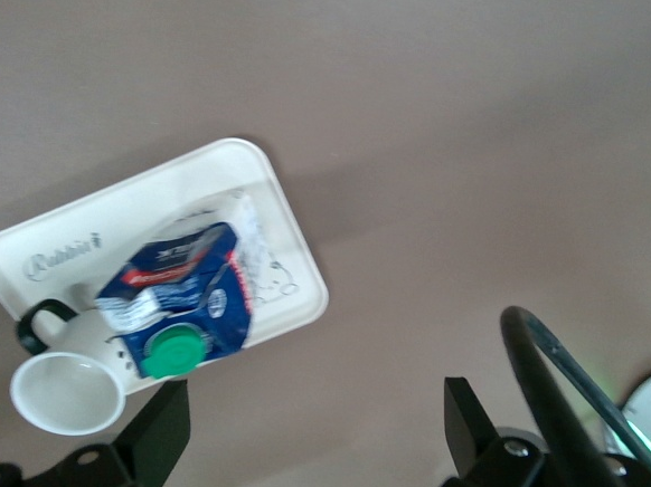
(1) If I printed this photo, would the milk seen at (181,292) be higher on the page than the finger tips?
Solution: yes
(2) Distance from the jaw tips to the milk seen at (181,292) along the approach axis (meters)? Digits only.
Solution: 0.092
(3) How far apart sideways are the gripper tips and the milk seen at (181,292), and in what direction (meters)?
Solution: 0.084 to the left
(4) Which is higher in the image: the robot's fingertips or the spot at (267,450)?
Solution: the robot's fingertips
